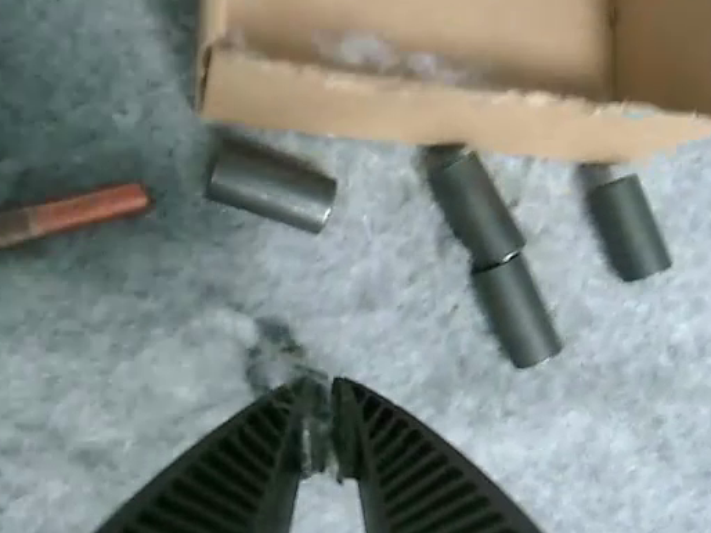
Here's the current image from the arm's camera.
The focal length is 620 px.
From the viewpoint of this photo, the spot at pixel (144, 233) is 0.177 meters away.
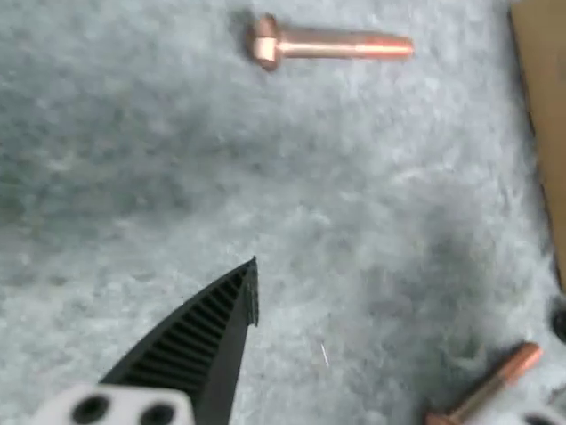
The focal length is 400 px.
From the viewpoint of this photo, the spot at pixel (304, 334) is 0.166 meters away.
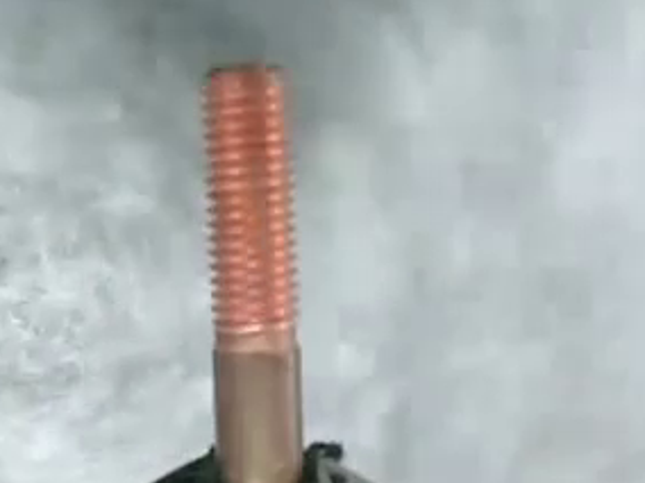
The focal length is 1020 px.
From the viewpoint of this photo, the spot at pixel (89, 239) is 0.157 meters away.
